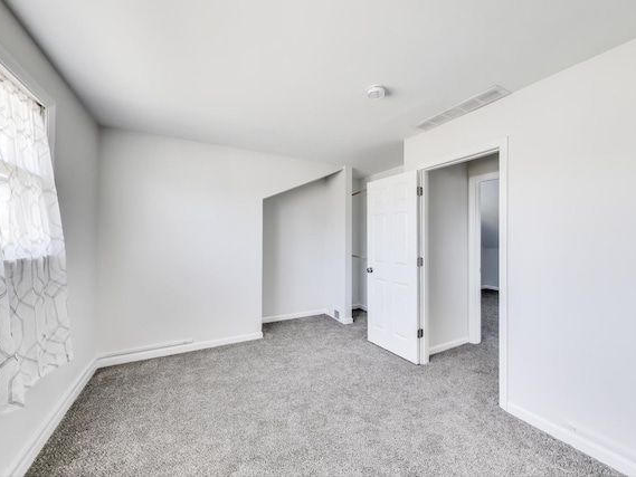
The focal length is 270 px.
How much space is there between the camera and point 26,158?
1530 millimetres

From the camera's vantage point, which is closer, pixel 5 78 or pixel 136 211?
pixel 5 78

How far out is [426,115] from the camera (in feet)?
7.86

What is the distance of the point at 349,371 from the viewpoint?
2.65 meters

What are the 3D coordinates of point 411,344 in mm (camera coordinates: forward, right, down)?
(2810, 982, 1101)

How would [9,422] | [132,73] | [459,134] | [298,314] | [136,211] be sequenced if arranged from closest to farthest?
[9,422], [132,73], [459,134], [136,211], [298,314]

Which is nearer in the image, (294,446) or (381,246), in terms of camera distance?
(294,446)

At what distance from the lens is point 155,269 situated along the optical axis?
120 inches

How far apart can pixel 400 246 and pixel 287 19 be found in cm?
224

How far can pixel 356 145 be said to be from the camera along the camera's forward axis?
10.7ft

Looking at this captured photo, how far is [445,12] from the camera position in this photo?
1.33 metres

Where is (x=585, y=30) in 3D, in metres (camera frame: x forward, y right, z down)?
(1.40, 1.42, -1.10)

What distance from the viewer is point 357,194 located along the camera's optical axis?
15.9 feet

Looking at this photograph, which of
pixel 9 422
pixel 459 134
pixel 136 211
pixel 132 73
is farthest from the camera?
pixel 136 211

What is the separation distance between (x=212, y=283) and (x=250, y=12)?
2705 mm

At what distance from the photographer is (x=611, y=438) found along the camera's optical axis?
4.95 ft

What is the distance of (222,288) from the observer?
3.36 metres

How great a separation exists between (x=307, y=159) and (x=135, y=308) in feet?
8.95

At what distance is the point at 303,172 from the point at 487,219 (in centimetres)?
399

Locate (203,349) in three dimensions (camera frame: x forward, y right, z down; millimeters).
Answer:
(3214, -1306, 1279)

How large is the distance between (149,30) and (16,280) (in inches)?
57.1

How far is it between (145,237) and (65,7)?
2.07 meters

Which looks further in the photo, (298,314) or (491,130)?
(298,314)
